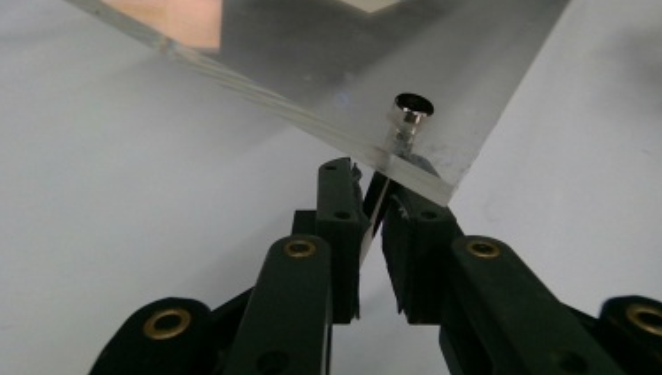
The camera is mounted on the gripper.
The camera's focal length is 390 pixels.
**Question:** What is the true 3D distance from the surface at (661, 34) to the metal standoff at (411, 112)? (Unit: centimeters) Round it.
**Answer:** 33 centimeters

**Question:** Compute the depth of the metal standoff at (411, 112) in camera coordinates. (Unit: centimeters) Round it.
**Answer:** 10 centimeters

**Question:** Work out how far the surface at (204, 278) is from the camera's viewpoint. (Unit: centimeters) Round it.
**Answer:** 13 centimeters

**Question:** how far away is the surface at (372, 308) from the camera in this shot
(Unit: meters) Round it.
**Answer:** 0.14 meters

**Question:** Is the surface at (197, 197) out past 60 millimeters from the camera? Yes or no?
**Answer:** Yes

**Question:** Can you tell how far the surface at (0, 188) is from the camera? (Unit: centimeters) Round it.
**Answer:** 14 centimeters

